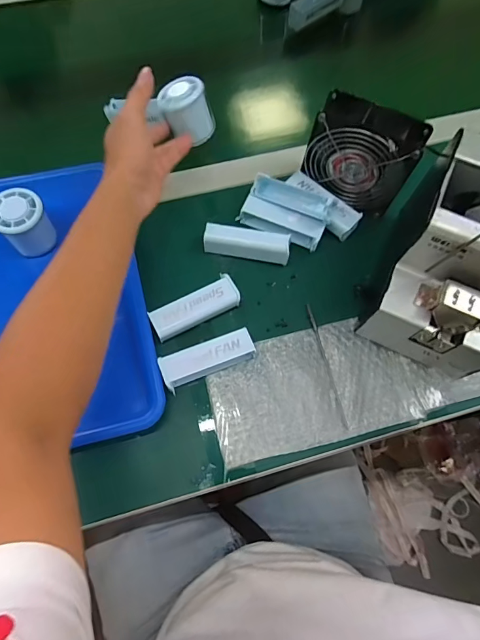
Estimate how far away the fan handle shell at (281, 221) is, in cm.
50.1
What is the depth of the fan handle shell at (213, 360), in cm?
43.6
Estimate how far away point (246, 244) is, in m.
0.471
